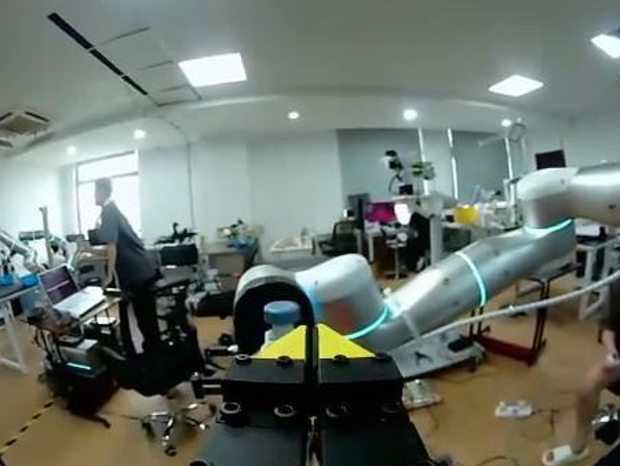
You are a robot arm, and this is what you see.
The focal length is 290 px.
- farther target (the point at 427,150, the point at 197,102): The point at 427,150
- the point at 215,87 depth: 2.90 metres
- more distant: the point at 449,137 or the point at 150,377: The point at 449,137
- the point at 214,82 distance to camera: 2.61 metres
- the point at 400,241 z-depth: 4.48 metres
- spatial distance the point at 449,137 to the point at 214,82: 4.78 metres
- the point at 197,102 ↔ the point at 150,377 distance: 3.08 metres
